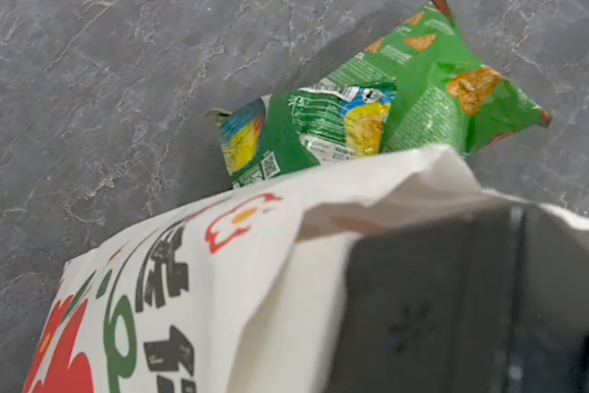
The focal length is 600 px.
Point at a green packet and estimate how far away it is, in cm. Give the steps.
Location: (415, 93)
Edges: (223, 152), (481, 62)
Size in pixels = sqrt((481 - 223)**2 + (152 - 62)**2) = 273 px
True size ~ 17.3 cm
Depth = focal length * true size / size in pixels = 600 * 17.3 / 273 = 38.0 cm
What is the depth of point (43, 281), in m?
0.38
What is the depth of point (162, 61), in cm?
43.8
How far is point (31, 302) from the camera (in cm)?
37.2
